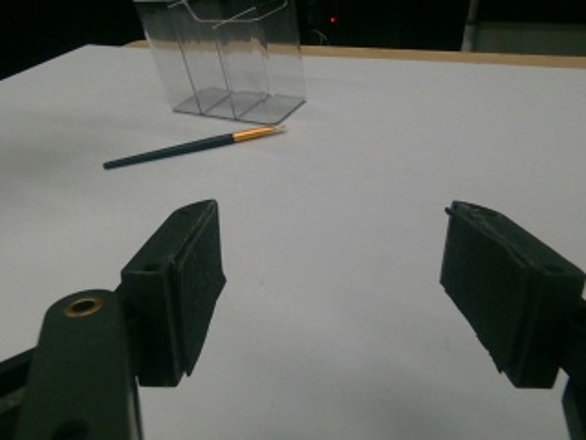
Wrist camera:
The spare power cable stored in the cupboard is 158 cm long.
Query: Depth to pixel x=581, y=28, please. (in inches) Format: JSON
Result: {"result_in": 51.8}
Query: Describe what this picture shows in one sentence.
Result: Two dark gripper fingers reach over a white tabletop where a dark-handled paintbrush lies in front of a clear divided container.
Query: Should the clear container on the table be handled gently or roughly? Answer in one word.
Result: Gently
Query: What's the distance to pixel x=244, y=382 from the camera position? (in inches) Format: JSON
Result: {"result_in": 6.4}
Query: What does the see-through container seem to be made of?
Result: It seems to be made of clear plastic.
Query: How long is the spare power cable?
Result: The spare power cable is 158 cm long.
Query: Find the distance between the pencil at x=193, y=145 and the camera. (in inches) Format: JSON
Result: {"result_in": 12.7}
